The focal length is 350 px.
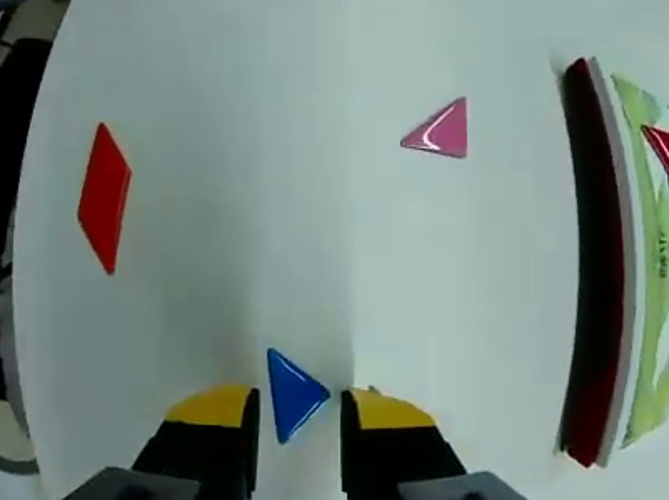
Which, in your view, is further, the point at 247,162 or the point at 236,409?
the point at 247,162

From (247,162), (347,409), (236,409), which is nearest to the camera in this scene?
(236,409)

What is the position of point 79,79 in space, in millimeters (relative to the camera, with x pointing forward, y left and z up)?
(120, 120, 80)

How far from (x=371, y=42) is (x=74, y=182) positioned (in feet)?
0.47

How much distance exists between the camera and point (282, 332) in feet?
0.41

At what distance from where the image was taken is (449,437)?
0.432 feet

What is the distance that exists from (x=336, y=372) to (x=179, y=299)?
0.07 metres

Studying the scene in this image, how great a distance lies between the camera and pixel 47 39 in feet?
0.72

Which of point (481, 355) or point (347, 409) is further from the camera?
point (481, 355)

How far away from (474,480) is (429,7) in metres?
0.19

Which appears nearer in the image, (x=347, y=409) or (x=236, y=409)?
(x=236, y=409)

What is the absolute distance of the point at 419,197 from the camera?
0.442ft

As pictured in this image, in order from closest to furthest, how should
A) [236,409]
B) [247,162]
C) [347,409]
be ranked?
[236,409] → [347,409] → [247,162]

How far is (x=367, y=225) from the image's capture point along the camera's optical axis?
13.2cm

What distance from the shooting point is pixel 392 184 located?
5.26 inches

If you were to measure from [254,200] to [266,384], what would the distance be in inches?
2.73

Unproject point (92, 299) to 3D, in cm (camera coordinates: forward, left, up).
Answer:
(11.8, 9.7, -2.2)

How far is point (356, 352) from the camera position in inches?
5.08

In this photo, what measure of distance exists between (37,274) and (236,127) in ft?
0.36

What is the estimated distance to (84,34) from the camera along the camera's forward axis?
0.12 metres

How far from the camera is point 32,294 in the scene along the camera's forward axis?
0.11m

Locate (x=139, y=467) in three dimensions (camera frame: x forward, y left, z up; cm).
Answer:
(5.9, 4.1, -5.0)

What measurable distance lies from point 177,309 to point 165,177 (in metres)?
0.05
